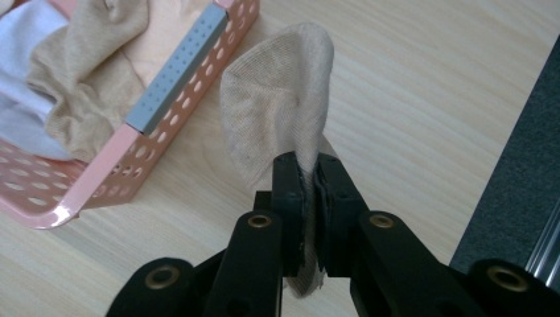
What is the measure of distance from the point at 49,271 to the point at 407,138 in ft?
0.961

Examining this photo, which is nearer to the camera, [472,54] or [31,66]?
[31,66]

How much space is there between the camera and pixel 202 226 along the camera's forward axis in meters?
0.218

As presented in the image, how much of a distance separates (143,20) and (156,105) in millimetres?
127

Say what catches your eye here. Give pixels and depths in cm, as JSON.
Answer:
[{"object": "soft tan cloth sock", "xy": [280, 99], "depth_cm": 13.4}]

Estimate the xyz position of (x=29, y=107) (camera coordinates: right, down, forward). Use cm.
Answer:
(-17.5, -3.5, 20.0)

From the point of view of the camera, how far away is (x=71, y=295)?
21.0 cm

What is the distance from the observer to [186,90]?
0.626 ft

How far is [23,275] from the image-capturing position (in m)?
0.211

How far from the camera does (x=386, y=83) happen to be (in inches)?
9.35

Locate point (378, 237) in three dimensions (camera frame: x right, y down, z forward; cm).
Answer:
(2.3, 1.8, 6.6)

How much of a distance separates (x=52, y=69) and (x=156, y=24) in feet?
0.270

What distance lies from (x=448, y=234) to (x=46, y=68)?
320 mm

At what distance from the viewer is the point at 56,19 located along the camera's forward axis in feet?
0.734

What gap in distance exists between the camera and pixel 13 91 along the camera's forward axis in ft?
0.632

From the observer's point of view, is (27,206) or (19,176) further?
(19,176)

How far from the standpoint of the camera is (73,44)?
20.2 centimetres

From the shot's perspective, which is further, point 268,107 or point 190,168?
point 190,168
